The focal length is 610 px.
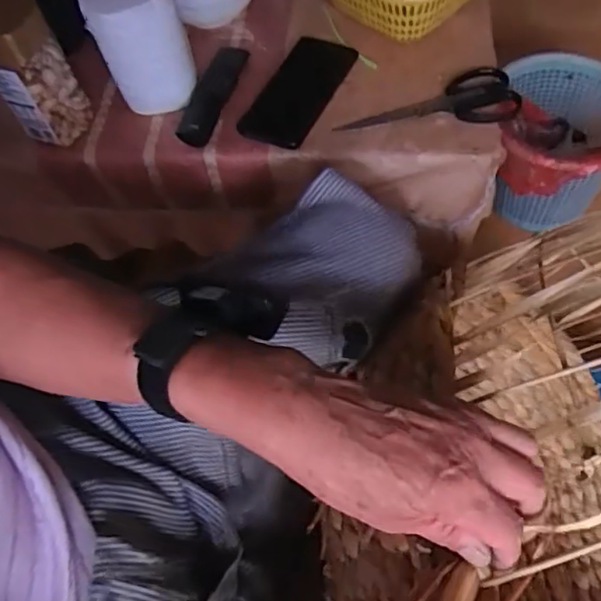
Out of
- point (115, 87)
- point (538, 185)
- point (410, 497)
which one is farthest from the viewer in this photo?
point (538, 185)

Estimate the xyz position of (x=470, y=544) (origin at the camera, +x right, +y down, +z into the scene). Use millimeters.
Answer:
(95, 136, 338)

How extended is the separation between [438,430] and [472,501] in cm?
3.9

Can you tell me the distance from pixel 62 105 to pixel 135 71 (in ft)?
0.272

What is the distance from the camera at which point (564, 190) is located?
2.940 feet

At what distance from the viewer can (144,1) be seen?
1.938 feet

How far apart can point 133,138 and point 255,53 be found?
0.180 metres

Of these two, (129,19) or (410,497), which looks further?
(129,19)

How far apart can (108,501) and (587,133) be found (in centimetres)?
96.8

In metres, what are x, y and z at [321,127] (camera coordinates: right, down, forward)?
(0.023, -0.187, 0.654)

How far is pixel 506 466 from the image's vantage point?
0.330 metres

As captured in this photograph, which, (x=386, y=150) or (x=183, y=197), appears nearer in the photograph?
(x=386, y=150)

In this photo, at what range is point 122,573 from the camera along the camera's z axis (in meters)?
0.395

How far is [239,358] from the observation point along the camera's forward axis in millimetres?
342

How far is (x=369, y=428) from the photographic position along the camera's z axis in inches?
12.73

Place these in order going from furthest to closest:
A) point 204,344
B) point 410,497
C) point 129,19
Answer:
point 129,19 > point 204,344 > point 410,497

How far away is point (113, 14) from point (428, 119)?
12.89 inches

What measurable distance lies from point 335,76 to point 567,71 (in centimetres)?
49.2

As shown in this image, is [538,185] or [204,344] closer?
[204,344]

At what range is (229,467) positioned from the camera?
0.512 m

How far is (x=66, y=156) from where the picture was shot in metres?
0.683

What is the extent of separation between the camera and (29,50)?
0.621m

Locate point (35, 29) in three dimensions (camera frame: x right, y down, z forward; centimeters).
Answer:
(-25.7, -26.3, 61.1)
